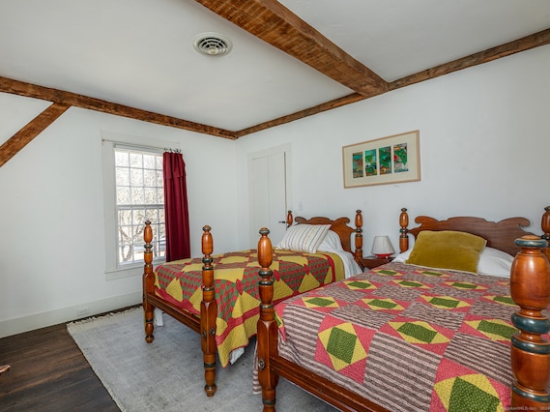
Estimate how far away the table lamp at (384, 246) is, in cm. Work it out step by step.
Edges: (371, 250), (394, 251)
Physical size ≈ 24.7 cm
Size in the image = sqrt((394 - 371)^2 + (251 - 250)^2) = 23 px
Focal length ≈ 290 px
Depth = focal length * physical size / size in the image = 290 * 24.7 / 23 = 311.4 cm
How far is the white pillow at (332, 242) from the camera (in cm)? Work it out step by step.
Edges: (318, 249), (343, 249)
Physical size ≈ 29.9 cm
Size in the image = 343 - 318 = 25 px
Depth = focal length * physical size / size in the image = 290 * 29.9 / 25 = 346.8 cm
